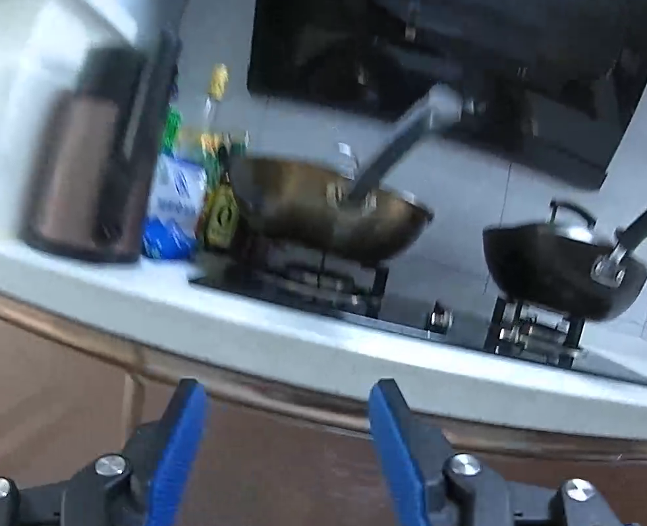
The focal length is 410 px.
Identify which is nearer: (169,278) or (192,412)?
(192,412)

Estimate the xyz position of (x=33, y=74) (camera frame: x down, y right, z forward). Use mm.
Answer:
(-230, -334, 350)

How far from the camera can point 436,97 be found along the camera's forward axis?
0.272 meters

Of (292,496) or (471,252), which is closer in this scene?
(292,496)

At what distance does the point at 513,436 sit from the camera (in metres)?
0.343

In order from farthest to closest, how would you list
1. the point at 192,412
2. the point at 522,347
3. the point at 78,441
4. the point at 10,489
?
the point at 522,347
the point at 78,441
the point at 192,412
the point at 10,489

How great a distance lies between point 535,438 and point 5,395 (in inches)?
23.14

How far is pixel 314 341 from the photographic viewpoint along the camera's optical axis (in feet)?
1.091

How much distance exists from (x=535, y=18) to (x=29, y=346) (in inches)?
35.40

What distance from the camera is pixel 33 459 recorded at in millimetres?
351

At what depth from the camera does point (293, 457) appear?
0.346 meters

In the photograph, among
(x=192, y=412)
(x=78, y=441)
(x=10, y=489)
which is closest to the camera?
(x=10, y=489)

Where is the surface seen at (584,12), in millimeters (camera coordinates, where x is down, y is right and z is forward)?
(-481, 509, 543)

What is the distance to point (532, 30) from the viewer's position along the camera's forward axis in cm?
56.1

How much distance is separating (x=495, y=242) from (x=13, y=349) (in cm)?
68.7

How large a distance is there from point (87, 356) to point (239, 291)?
18.3cm

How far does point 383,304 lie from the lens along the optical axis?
0.647 metres

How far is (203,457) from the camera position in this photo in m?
0.347

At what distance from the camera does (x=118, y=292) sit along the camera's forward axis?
331 millimetres

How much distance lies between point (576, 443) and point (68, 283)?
1.797ft

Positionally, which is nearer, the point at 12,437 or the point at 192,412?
the point at 192,412

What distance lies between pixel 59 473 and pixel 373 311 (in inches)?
18.02

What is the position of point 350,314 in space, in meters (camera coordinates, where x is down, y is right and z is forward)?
(0.061, 0.033, 0.479)
